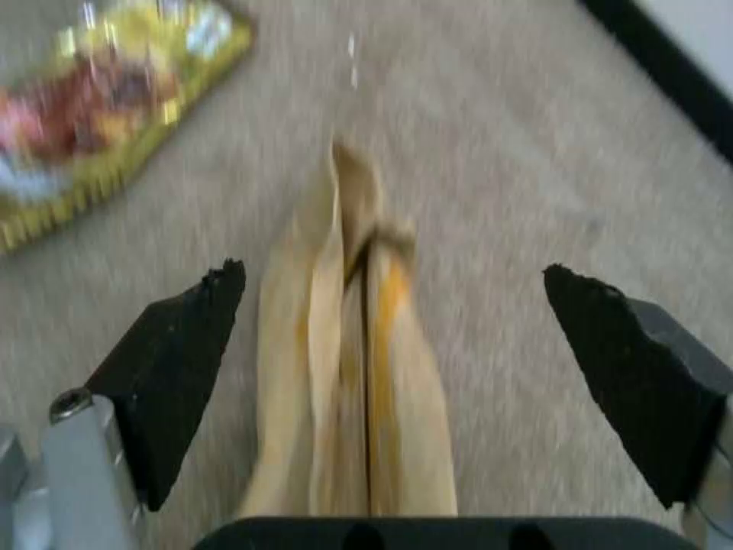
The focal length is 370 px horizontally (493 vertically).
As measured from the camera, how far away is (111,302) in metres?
0.175

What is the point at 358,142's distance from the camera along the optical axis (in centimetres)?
27.5

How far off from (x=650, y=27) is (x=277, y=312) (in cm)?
67.1

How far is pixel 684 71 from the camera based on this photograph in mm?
549

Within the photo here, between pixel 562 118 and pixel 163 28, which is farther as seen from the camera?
pixel 562 118

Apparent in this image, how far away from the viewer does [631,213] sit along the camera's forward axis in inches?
15.25

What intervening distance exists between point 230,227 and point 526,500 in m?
0.210

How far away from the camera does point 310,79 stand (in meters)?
0.282

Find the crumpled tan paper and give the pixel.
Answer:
(360, 367)

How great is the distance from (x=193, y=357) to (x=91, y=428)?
0.090 feet

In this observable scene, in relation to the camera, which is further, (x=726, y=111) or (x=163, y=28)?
(x=726, y=111)

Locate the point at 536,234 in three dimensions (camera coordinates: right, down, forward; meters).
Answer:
(0.144, -0.027, 0.314)

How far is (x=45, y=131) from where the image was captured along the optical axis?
187 mm

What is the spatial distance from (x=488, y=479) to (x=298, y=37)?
27.6 cm

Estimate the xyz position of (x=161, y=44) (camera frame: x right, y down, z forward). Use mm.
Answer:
(-125, -105, 223)

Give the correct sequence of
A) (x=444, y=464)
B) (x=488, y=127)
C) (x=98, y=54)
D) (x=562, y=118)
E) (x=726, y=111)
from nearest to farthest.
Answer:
(x=444, y=464) < (x=98, y=54) < (x=488, y=127) < (x=562, y=118) < (x=726, y=111)

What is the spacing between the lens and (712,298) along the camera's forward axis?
384 mm

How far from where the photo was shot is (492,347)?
0.252 meters
